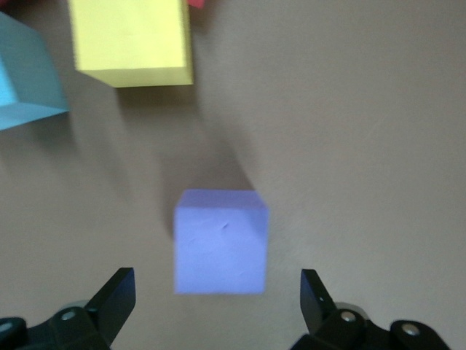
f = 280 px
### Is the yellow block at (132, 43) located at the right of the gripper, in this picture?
no

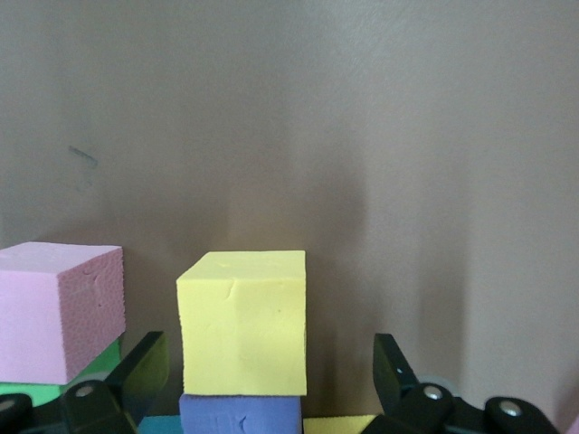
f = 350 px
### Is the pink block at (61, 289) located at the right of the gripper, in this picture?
no

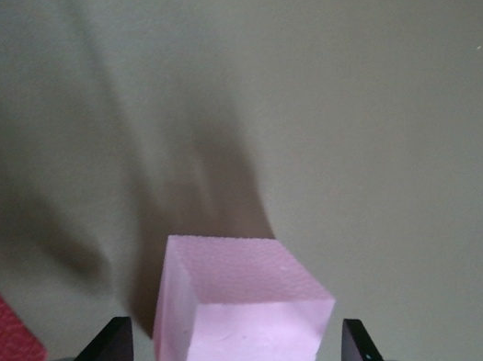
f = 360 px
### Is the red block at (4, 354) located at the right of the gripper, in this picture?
no

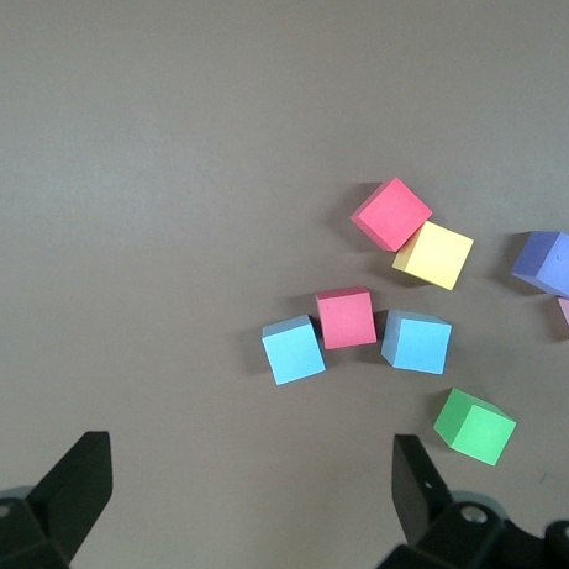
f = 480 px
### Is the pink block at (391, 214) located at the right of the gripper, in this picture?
yes

